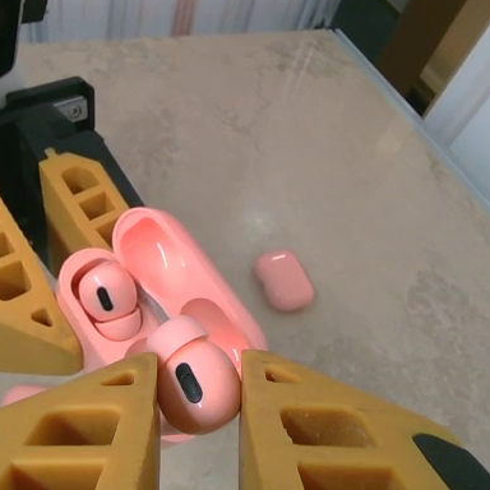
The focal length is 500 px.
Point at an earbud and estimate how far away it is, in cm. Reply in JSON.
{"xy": [197, 380], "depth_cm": 8.5}
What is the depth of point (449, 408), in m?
0.44
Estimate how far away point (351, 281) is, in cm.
51.0
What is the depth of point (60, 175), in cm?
17.2
